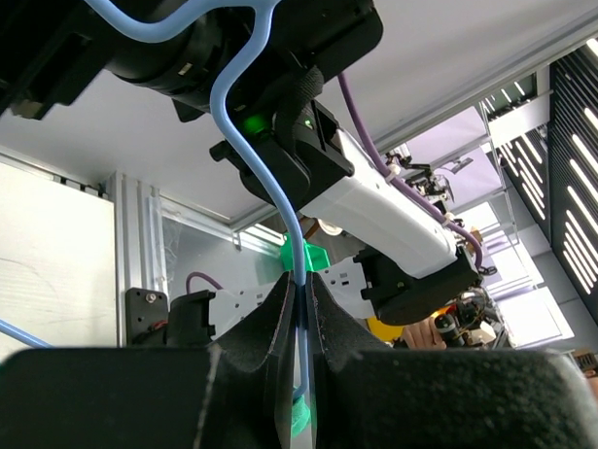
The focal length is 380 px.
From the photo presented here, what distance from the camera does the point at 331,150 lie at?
0.843ft

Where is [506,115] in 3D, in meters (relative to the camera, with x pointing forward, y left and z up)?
(4.111, -2.256, 1.191)

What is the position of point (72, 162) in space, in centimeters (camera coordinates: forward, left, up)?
(60.0, 35.5, 9.7)

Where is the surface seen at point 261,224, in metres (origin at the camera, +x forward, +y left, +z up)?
(0.985, 0.097, -0.001)

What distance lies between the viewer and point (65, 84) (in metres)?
0.139

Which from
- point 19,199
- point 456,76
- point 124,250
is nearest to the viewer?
point 19,199

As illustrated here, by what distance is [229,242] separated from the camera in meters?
0.844

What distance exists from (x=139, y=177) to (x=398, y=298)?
1.634ft

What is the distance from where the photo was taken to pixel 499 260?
472.4cm

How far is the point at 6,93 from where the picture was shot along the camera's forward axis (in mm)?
134

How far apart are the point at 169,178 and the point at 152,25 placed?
2.008ft

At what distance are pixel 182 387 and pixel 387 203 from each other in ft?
0.938

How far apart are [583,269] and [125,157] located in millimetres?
5111

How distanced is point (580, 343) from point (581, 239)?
1226mm

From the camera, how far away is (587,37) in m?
0.603

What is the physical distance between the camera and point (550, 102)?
4040mm

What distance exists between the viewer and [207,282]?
2.372 ft

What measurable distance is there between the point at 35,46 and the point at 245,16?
0.324 feet

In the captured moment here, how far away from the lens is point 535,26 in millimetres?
596

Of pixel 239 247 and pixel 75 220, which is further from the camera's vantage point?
pixel 239 247

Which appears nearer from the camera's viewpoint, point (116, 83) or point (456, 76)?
point (116, 83)

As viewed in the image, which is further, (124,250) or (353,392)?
(124,250)

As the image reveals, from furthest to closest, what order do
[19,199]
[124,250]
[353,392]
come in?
[124,250] → [19,199] → [353,392]
